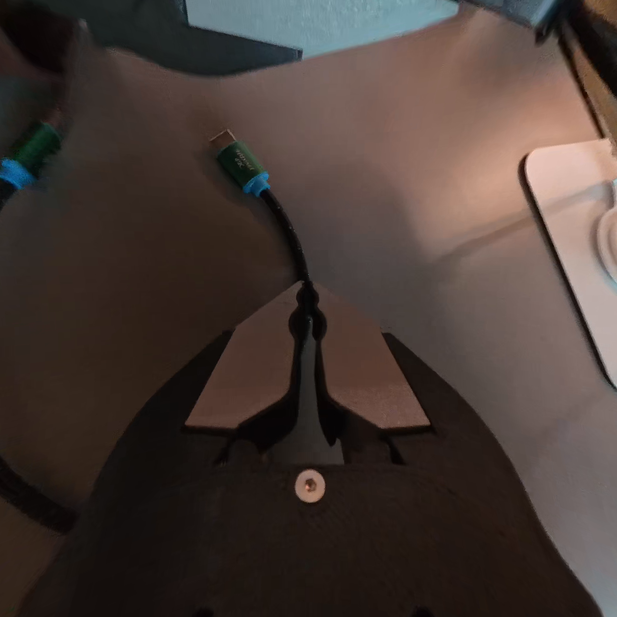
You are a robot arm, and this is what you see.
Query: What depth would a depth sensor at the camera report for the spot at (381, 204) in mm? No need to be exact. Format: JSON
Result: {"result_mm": 188}
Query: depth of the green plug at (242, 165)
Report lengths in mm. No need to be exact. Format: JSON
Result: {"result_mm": 155}
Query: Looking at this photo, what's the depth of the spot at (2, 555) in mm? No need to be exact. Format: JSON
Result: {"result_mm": 110}
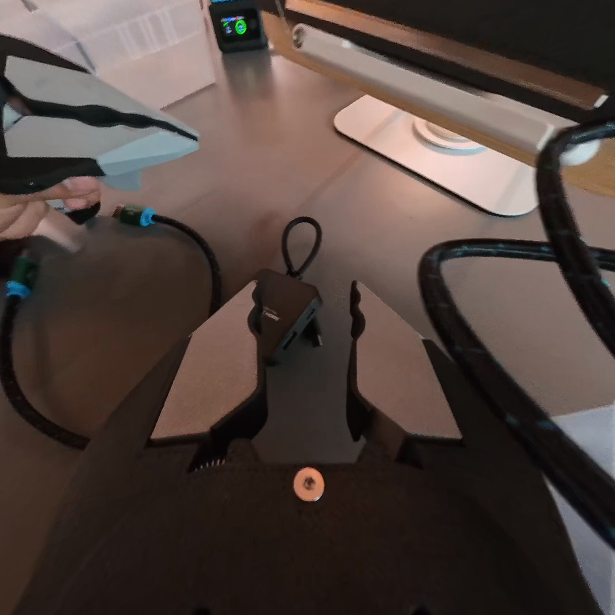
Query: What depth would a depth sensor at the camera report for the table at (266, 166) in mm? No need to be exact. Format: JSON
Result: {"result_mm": 274}
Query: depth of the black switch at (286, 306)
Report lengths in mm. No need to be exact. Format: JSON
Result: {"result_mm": 172}
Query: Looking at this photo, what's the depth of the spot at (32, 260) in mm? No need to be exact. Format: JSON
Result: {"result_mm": 228}
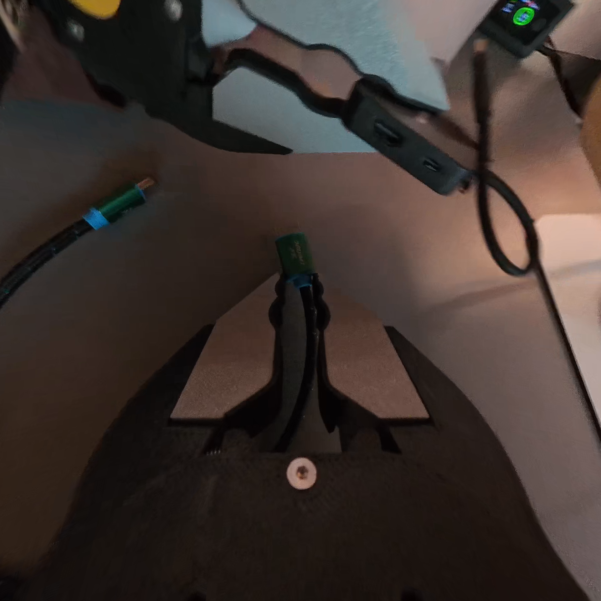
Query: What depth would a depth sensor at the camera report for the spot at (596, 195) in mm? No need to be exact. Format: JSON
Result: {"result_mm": 259}
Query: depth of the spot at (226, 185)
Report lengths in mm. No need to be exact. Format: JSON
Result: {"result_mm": 177}
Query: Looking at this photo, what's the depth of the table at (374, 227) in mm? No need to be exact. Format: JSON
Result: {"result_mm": 194}
